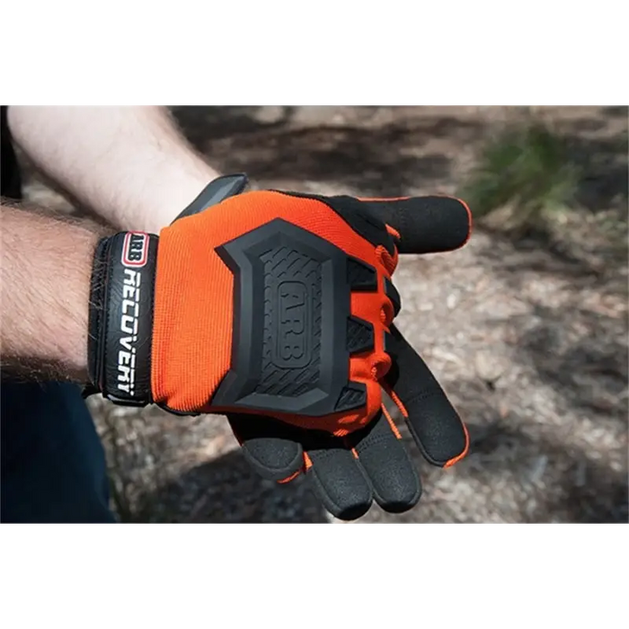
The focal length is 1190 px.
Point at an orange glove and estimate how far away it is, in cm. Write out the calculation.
Position in the image: (278, 324)
Edges: (94, 284), (442, 392)
Size in the image = √((442 − 94)² + (392 − 284)²) = 364 px
Physical size ≈ 17.0 cm
Distance = focal length × physical size / size in the image = 1190 × 17.0 / 364 = 55.6 cm
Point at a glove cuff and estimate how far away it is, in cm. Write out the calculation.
Position in the image: (123, 316)
Edges: (119, 403), (125, 232)
Size in the image = √((125 − 119)² + (403 − 232)²) = 171 px
Physical size ≈ 7.9 cm
Distance = focal length × physical size / size in the image = 1190 × 7.9 / 171 = 55.0 cm
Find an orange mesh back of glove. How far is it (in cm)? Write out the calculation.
Position in the image: (213, 303)
Edges: (155, 312), (384, 292)
Size in the image = √((384 − 155)² + (312 − 292)²) = 230 px
Physical size ≈ 10.7 cm
Distance = focal length × physical size / size in the image = 1190 × 10.7 / 230 = 55.4 cm
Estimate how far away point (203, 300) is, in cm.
54.9
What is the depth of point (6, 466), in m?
0.73
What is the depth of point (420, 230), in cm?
63.2
